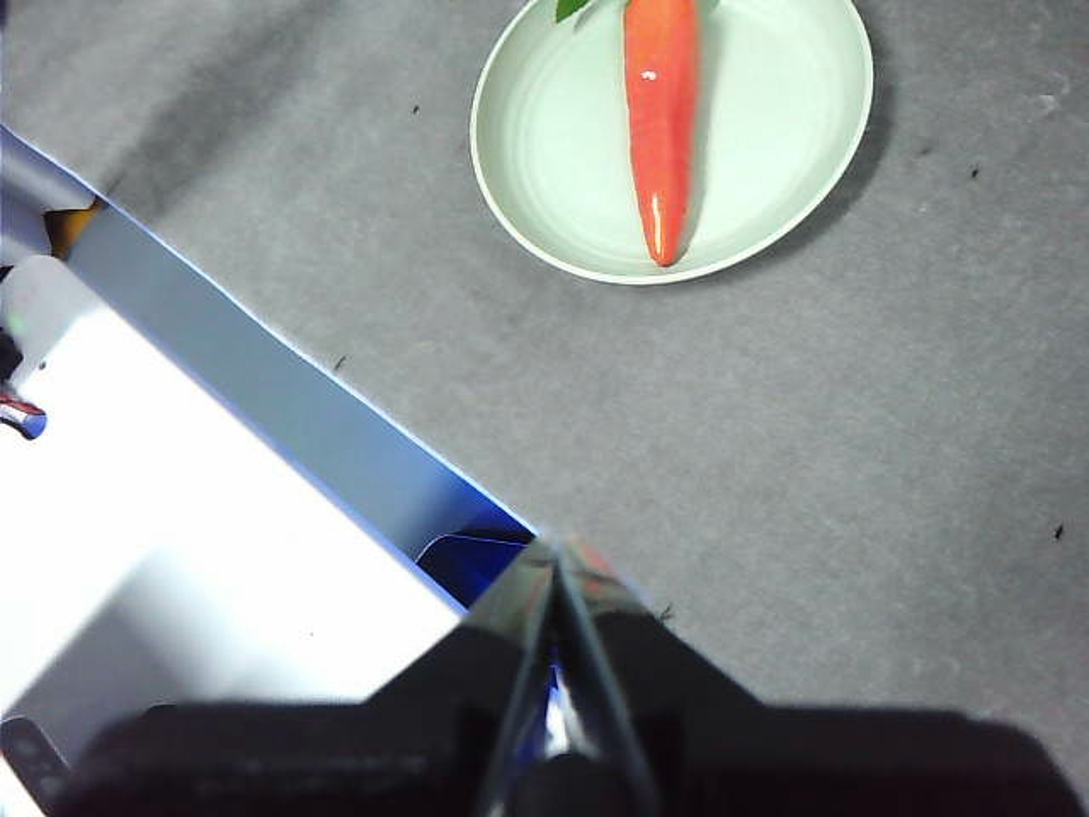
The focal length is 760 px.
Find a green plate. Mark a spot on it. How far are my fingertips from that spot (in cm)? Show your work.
Where the fingertips would meet: pixel (557, 554), depth ≈ 13.4 cm
Green plate: pixel (749, 152), depth ≈ 38.6 cm
Forward = object depth - fingertip depth = 38.6 - 13.4 = 25.2 cm
Right of the fingertips ≈ 9.6 cm
Down from the fingertips ≈ -15.3 cm
Distance = √(forward² + right² + down²) = √(25.2² + 9.6² + (-15.3)²) = 31.0 cm
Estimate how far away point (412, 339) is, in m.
0.41
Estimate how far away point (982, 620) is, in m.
0.31
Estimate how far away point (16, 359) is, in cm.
48.7
